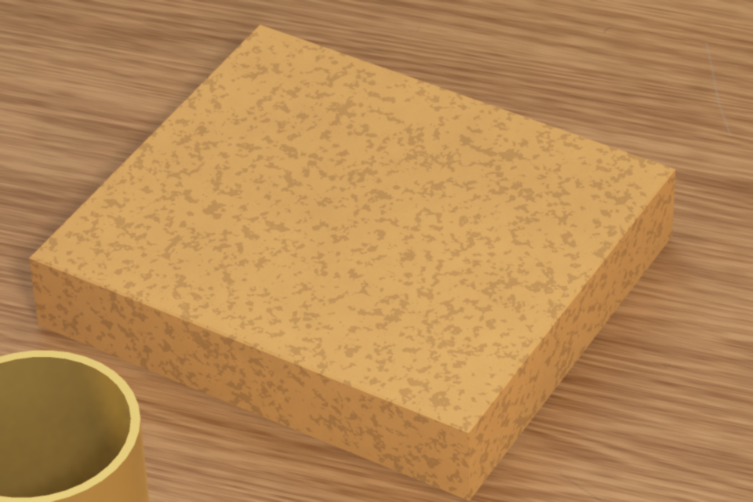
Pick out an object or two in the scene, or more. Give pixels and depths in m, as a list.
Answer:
- box (358, 256): 1.096 m

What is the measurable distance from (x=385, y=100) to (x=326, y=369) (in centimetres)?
14.8

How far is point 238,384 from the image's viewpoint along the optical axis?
1.08 m

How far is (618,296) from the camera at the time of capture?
1119mm

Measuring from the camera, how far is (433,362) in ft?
3.46

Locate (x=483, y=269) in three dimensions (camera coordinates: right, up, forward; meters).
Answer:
(0.038, -0.007, 1.089)

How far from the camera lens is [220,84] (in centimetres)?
117.2

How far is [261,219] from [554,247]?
0.11 metres

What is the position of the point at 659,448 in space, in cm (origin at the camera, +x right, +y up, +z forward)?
(10.0, -7.0, 106.9)

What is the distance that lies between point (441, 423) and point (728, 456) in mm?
107

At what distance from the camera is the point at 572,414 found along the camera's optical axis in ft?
3.55

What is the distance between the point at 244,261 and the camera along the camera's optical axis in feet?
3.60

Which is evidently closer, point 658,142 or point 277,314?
point 277,314

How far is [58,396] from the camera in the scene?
100.8 cm

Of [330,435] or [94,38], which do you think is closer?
[330,435]

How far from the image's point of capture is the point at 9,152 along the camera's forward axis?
119.9cm

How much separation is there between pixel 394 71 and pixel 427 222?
89mm

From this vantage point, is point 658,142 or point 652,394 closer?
point 652,394
